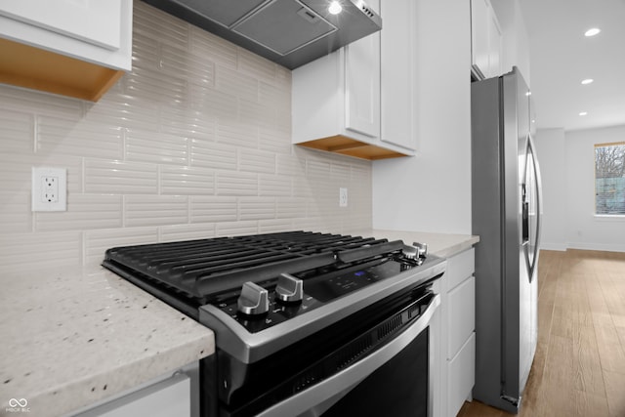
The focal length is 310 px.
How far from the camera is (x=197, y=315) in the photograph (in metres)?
0.52

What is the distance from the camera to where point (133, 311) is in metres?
0.55

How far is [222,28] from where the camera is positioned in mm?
1213

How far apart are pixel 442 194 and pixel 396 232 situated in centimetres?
37

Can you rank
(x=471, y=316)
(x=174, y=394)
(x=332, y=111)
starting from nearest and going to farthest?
(x=174, y=394)
(x=332, y=111)
(x=471, y=316)

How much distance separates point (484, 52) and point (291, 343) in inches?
90.0

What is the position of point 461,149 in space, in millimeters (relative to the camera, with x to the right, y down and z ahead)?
(889, -350, 1829)

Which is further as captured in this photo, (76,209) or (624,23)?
(624,23)

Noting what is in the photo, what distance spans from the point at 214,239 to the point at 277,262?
1.77ft

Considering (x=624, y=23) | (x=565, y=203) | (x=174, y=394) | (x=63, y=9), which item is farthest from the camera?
(x=565, y=203)

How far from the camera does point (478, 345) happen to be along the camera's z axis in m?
1.75

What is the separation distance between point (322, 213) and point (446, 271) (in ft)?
2.41

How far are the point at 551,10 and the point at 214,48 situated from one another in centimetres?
316

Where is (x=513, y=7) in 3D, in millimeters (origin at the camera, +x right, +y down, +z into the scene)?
(1652, -1656, 2521)

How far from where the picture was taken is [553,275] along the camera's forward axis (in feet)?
15.2

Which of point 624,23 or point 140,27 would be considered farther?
point 624,23

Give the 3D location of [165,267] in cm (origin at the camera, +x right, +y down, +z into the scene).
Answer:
(-32, 13, 67)

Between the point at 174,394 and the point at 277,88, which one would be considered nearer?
the point at 174,394

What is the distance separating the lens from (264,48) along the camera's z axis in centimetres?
135

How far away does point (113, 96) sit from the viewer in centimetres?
99

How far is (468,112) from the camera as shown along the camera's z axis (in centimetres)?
179

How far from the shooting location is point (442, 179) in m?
1.91

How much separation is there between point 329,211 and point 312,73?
0.76 meters
